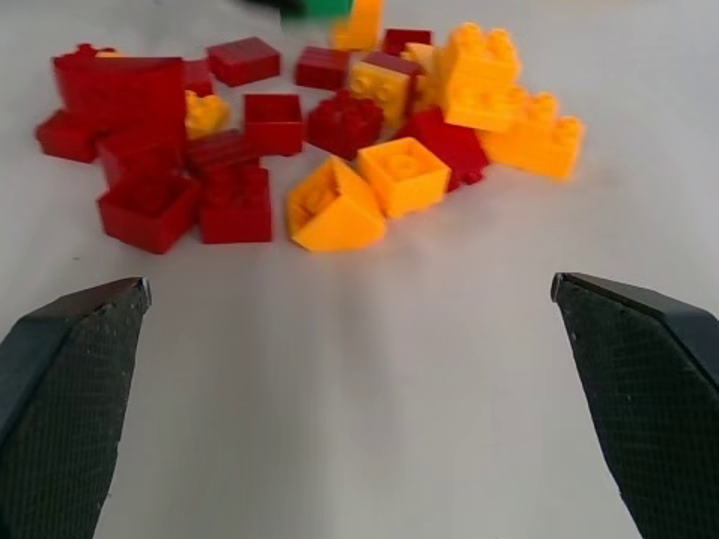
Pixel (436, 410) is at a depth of 198 millimetres.
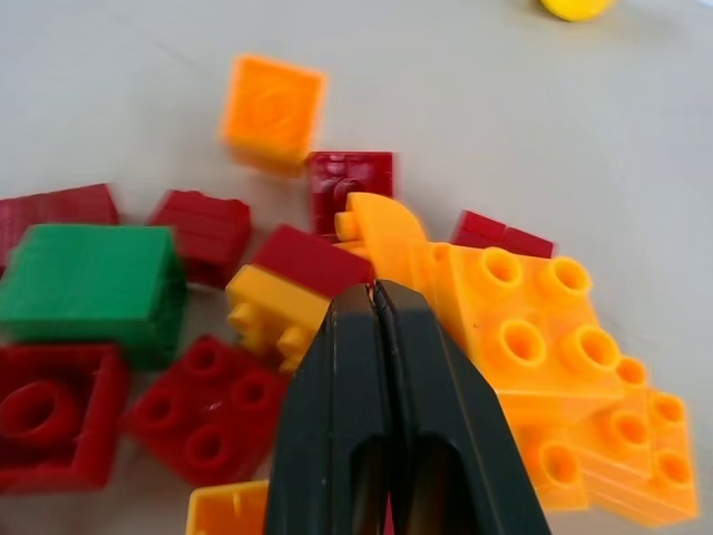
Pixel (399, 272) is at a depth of 124 millimetres.
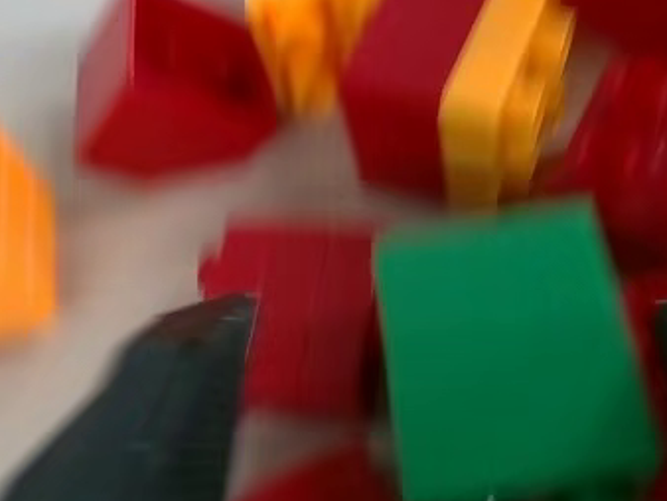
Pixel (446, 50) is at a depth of 137 millimetres.
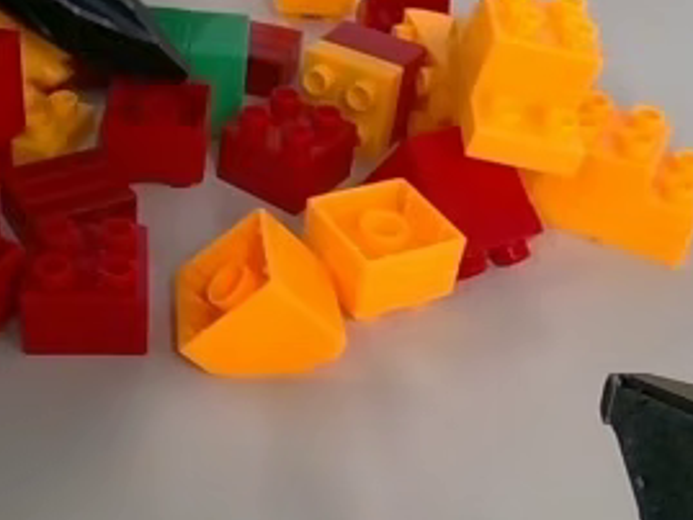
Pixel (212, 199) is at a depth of 296 millimetres.
